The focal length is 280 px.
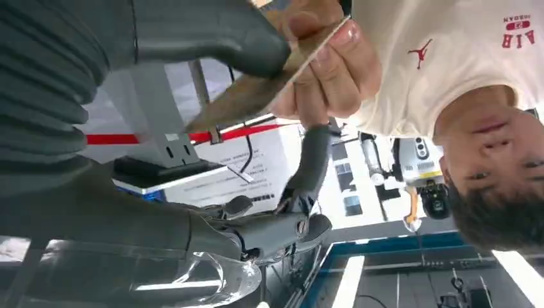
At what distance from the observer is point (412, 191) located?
5.757ft

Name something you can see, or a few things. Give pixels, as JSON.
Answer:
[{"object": "card", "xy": [256, 90]}]

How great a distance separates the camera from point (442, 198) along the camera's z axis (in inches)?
69.25

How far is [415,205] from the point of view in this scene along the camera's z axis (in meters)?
1.739
